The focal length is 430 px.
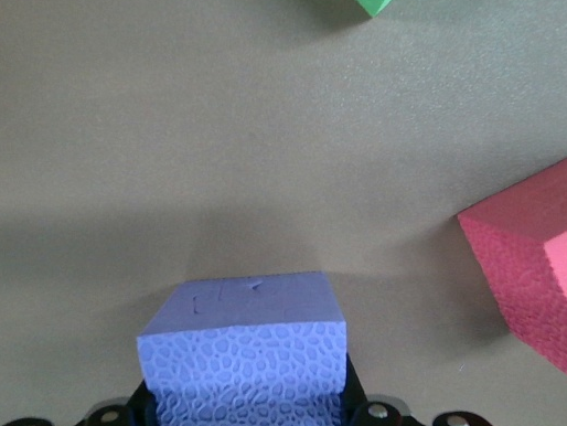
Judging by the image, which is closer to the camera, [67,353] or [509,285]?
[509,285]

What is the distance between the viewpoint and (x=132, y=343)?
18.4cm

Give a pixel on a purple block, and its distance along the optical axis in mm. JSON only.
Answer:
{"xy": [242, 358], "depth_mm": 120}

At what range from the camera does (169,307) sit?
0.144 meters

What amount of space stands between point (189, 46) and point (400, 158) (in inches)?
3.78

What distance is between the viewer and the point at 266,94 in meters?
0.171

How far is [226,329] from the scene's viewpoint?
0.119 metres

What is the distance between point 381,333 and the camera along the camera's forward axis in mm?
185

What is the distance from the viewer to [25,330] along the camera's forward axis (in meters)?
0.183

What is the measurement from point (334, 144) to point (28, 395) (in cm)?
17.4

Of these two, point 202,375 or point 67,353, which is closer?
point 202,375

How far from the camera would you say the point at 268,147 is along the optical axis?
17.4cm

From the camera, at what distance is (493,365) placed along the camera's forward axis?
0.614 ft

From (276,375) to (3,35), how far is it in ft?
0.544

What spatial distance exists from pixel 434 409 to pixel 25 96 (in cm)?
21.9

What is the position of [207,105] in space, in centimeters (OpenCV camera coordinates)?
(-3.0, -4.3, 17.1)

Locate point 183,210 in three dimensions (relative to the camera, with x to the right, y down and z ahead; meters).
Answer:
(-0.041, -0.001, 0.177)

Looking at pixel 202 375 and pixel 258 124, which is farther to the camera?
pixel 258 124
